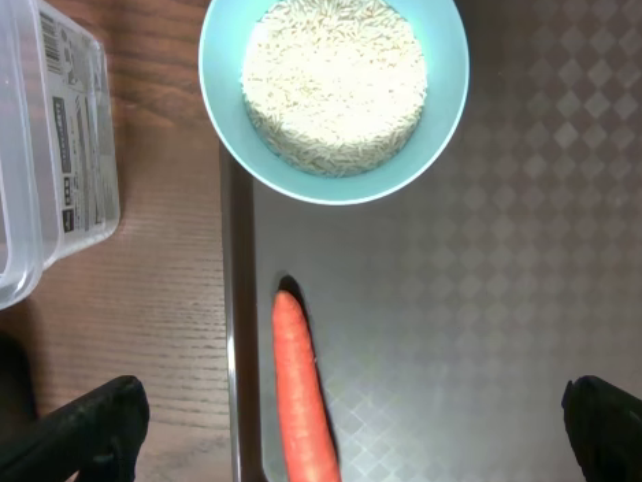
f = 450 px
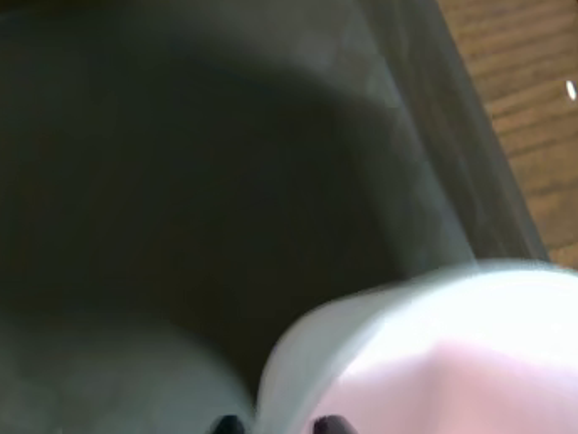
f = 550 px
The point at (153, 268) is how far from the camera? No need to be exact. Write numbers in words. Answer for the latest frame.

Six inches

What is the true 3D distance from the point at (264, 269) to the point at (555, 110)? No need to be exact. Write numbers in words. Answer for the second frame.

Four inches

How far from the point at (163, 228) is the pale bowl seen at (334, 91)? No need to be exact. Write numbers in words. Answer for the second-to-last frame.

Five inches

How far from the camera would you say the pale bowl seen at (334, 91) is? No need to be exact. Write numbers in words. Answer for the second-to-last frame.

Nine inches

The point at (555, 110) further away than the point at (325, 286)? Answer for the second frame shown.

Yes

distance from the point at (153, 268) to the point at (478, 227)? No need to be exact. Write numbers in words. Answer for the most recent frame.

Four inches

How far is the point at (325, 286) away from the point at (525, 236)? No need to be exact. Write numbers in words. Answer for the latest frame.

Three inches

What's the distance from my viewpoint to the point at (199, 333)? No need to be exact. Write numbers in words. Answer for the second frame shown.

Six inches

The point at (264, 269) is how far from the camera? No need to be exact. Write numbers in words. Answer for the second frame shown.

Six inches

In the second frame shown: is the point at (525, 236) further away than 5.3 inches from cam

Yes

